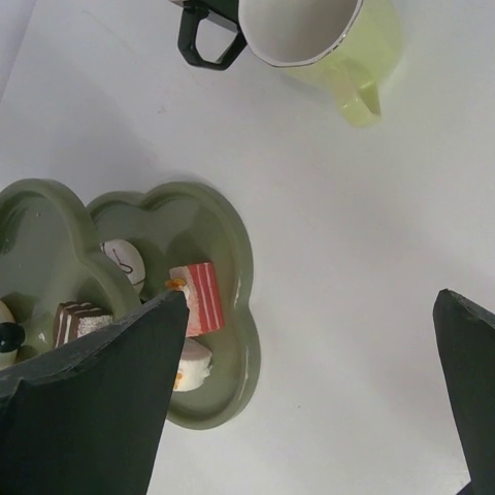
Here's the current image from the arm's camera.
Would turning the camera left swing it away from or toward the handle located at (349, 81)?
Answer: away from
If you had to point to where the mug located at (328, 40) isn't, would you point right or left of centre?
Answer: left
